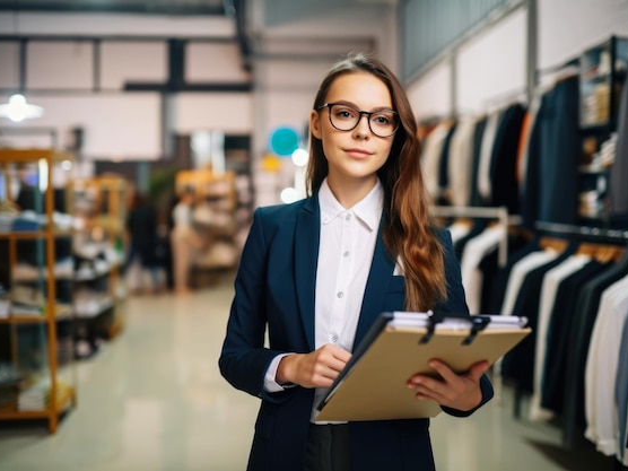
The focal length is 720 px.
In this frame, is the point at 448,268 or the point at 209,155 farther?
the point at 209,155

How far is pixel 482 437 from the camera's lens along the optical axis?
4.09 metres

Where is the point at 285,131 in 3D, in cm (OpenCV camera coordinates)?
(-48, -174, 1204)

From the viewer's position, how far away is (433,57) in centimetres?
911

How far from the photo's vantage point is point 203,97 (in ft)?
44.3

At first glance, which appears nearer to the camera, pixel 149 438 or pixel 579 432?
pixel 579 432

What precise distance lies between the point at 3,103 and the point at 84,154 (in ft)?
26.6

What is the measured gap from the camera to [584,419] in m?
3.34

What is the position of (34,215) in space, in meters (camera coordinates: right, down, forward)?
(-1.81, -0.13, 4.66)

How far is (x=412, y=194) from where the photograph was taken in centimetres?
139

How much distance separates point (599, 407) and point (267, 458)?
220 cm

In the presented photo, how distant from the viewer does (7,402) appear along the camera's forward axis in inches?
178

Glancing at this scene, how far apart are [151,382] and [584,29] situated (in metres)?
4.10

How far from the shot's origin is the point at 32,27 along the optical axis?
11779 millimetres

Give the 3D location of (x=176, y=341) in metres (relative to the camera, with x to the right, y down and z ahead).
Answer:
(-1.39, 1.08, 7.28)

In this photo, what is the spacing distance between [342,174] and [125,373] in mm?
4994

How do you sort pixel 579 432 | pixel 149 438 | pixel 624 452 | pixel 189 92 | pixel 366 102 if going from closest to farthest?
pixel 366 102, pixel 624 452, pixel 579 432, pixel 149 438, pixel 189 92

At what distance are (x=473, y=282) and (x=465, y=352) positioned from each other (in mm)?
3880

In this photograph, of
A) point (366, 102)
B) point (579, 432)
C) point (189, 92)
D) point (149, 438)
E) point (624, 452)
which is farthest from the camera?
point (189, 92)

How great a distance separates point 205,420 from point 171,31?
10159 mm

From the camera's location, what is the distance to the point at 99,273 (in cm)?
688

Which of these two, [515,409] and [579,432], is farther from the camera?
[515,409]

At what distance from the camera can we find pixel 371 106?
132 centimetres
